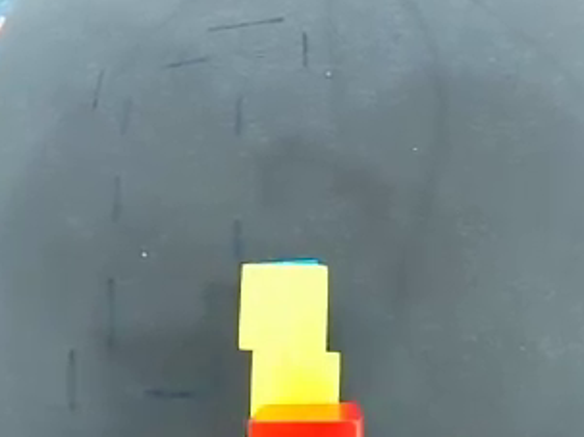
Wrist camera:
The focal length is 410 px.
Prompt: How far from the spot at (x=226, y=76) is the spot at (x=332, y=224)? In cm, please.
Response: 13.6 cm

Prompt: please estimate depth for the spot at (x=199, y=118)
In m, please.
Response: 0.271 m

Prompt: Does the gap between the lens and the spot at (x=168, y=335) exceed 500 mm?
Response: No

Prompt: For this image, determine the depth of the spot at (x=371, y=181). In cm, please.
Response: 24.6 cm

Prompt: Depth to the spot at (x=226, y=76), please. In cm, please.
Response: 28.1 cm

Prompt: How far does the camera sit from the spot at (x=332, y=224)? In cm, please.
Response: 23.9 cm

